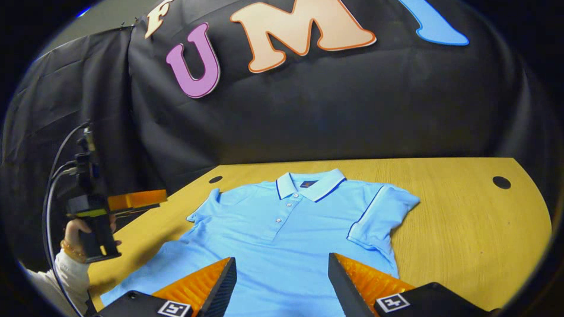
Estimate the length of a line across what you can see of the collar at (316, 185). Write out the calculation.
True size ≈ 15.0 cm
Edge pixels: (277, 189), (339, 184)
Size in pixels = √((339 - 277)² + (189 - 184)²) = 62 px
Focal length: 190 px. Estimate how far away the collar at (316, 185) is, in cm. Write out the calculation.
Distance = focal length × true size / size in pixels = 190 × 15.0 / 62 = 46.0 cm
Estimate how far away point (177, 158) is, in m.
0.786
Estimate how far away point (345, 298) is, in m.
0.090
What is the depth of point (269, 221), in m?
0.358
